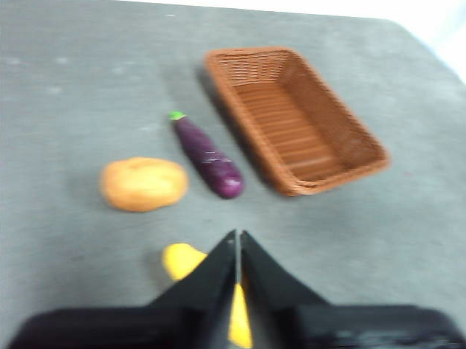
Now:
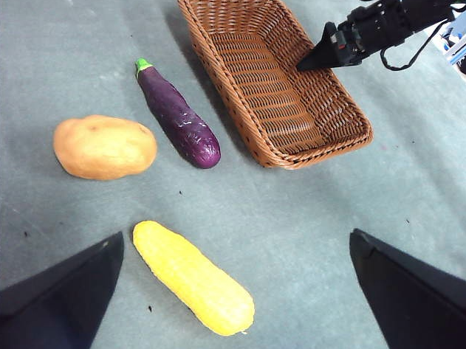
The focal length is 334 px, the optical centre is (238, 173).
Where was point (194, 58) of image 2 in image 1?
[221, 106]
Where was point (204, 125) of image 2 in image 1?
[230, 161]
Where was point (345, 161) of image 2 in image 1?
[368, 187]
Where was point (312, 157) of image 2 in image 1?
[330, 182]
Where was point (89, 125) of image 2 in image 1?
[131, 165]
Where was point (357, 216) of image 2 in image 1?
[382, 240]
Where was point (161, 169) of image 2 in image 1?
[191, 201]
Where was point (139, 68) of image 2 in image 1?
[175, 118]
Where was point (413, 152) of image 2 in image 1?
[442, 177]
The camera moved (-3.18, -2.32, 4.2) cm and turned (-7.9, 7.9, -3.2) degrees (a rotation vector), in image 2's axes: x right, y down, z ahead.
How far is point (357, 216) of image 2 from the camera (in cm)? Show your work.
In image 1: (382, 240)
Lens distortion: small
Corrected for the turn = (382, 240) rotated by (7.9, -7.9, 3.2) degrees = (326, 197)
Shift in x = 326 - 357 = -31 px
Pixels from centre = 326 - 238 = 88 px
Depth = (focal length * move right - pixels from centre * move ahead) / shift = (334 * (-3.18) - 88 * 4.2) / (-31) = (-1062.12 - 369.6) / (-31) = -1431.72 / (-31) = 46.2 cm
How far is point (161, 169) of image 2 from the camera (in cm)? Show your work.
In image 1: (191, 201)
Lens distortion: small
Corrected for the turn = (191, 201) rotated by (7.9, -7.9, 3.2) degrees = (143, 151)
Shift in x = 143 - 161 = -18 px
Pixels from centre = 143 - 238 = -95 px
Depth = (focal length * move right - pixels from centre * move ahead) / shift = (334 * (-3.18) - (-95) * 4.2) / (-18) = (-1062.12 - (-399)) / (-18) = -663.12 / (-18) = 36.8 cm
